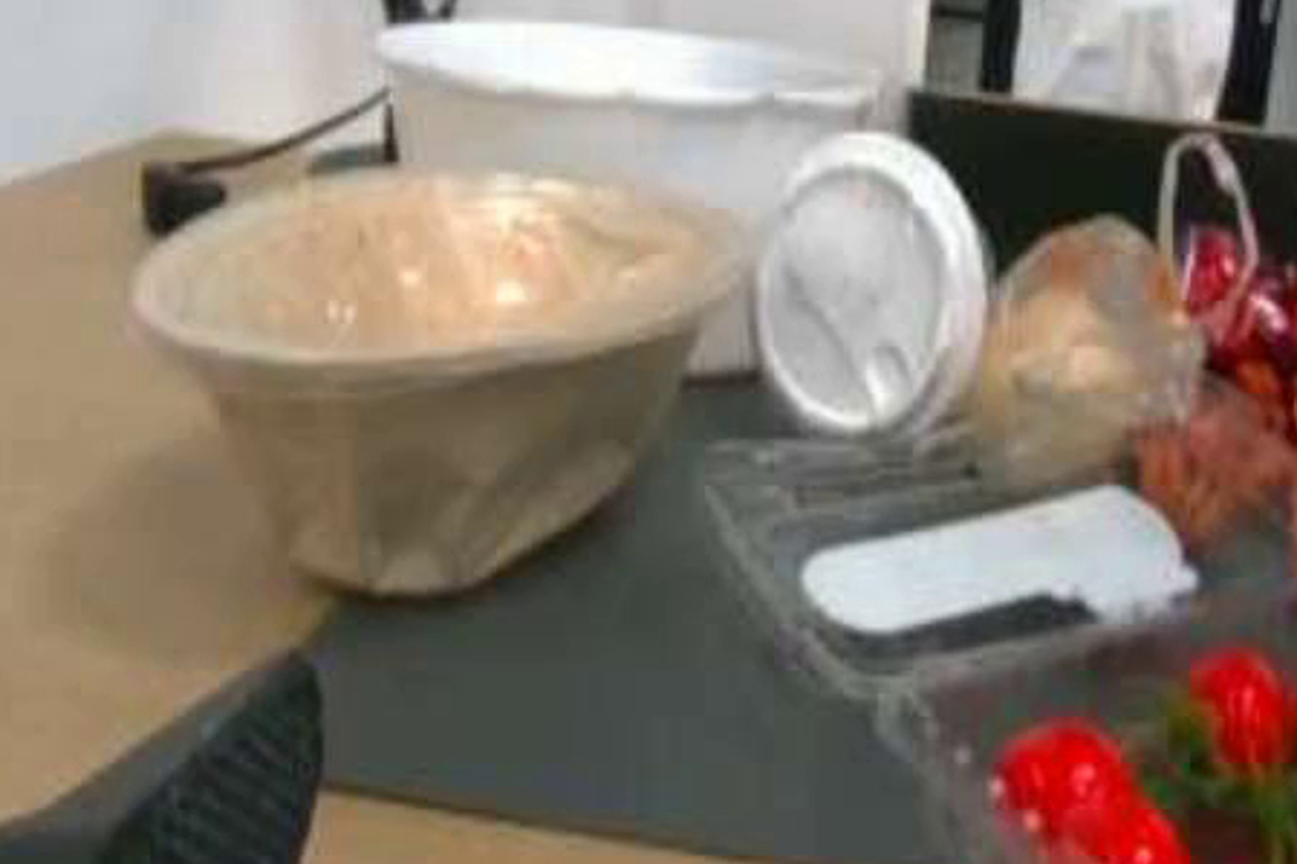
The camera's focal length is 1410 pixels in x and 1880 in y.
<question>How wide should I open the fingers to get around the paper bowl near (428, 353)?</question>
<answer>Approximately 118mm.</answer>
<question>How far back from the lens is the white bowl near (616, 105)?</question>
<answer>Approximately 496mm.</answer>
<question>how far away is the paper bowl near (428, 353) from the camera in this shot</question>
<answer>Approximately 316mm.</answer>
